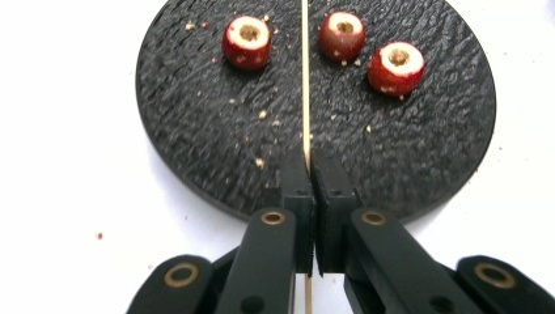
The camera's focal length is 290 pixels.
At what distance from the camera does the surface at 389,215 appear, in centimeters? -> 7.1 centimeters.
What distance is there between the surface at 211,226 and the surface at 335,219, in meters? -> 0.091 meters.
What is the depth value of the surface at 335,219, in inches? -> 3.0 inches.
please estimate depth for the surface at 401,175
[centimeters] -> 14.7 centimeters.
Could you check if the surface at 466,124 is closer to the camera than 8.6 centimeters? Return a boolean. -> False
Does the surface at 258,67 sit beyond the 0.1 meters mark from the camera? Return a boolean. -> True
